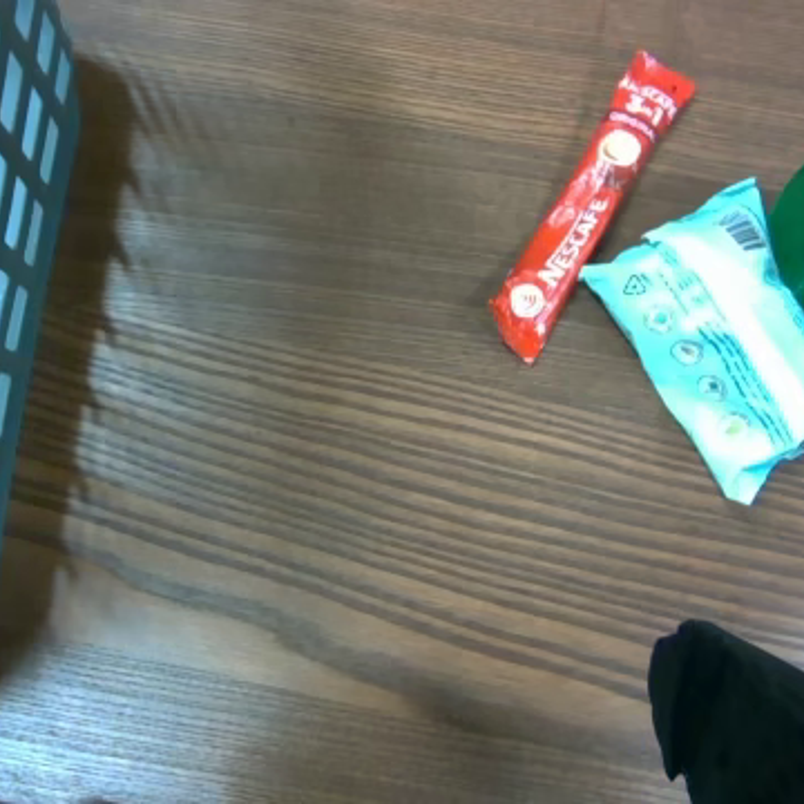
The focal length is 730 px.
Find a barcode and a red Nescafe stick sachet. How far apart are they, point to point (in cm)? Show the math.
Barcode: pixel (738, 224), depth ≈ 30.1 cm
Red Nescafe stick sachet: pixel (655, 90), depth ≈ 33.4 cm
Difference across the image ≈ 7.3 cm
Depth difference = 33.4 - 30.1 = 3.3 cm
Distance = √(difference across the image² + depth difference²) = √(7.3² + 3.3²) = 8.0 cm
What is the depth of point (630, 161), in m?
0.329
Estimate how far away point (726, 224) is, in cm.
30.2
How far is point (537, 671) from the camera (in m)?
0.317
